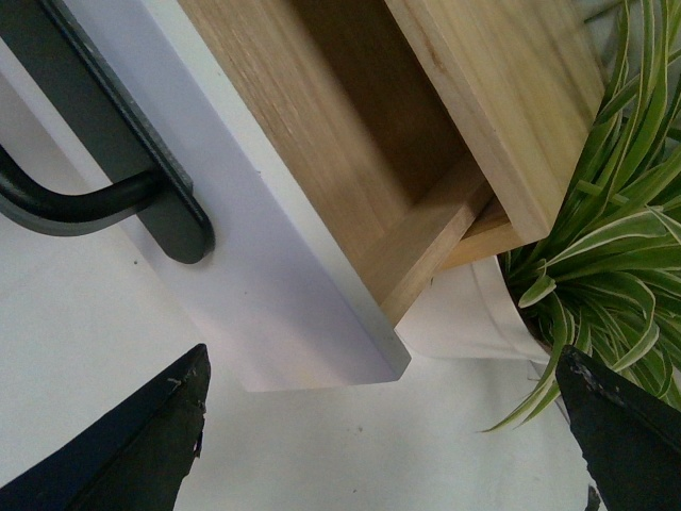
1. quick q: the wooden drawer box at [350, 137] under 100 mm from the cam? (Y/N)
N
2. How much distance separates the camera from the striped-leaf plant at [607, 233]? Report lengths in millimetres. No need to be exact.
178 mm
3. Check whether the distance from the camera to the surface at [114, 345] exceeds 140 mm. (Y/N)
Y
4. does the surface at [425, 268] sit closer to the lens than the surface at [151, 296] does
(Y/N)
Y
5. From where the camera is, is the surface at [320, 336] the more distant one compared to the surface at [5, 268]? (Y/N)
N
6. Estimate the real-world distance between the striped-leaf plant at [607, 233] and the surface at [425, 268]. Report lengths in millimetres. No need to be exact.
86 mm
